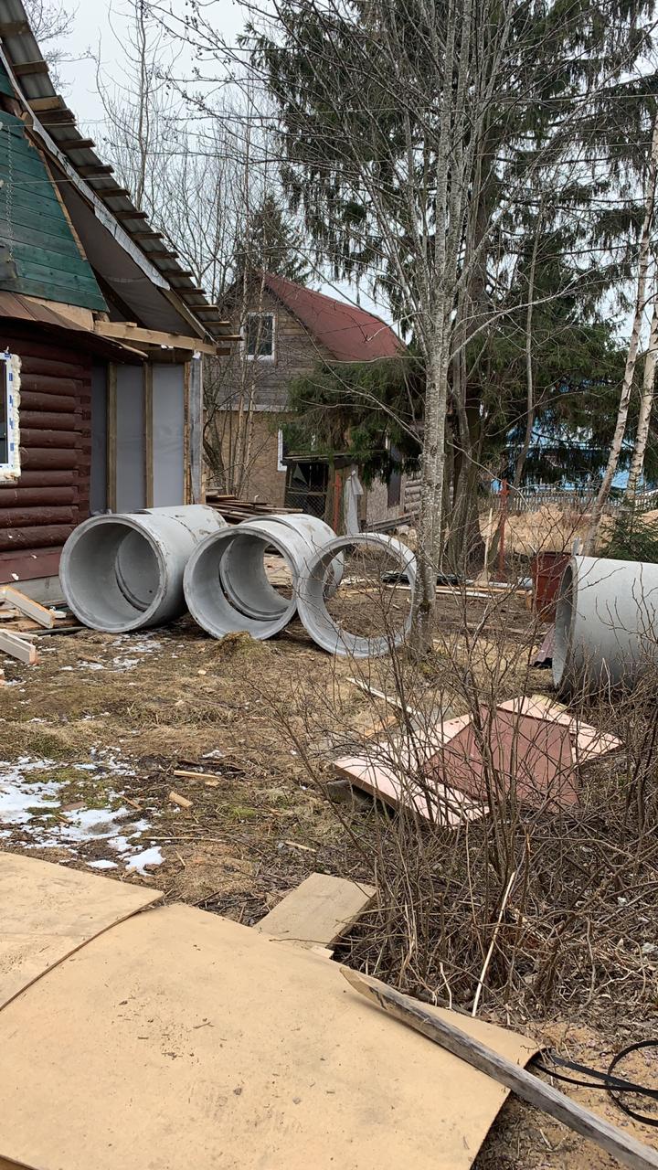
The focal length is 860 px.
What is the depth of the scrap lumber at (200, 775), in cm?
530.1
